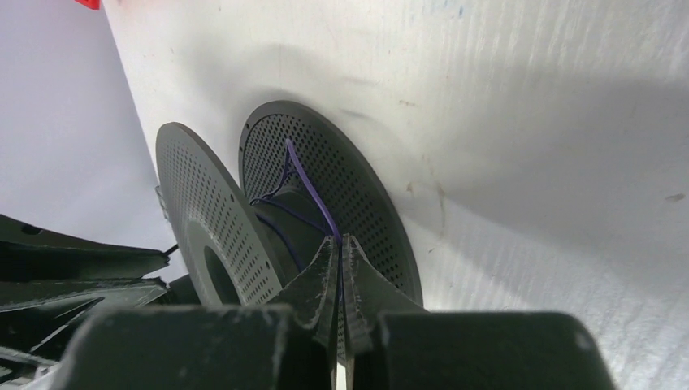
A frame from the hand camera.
pixel x=92, y=242 camera distance: 23.8 cm
pixel x=669, y=81 camera distance: 8.2 cm
pixel x=617, y=27 camera distance: 8.6 cm
pixel x=145, y=110 camera distance: 54.4 cm
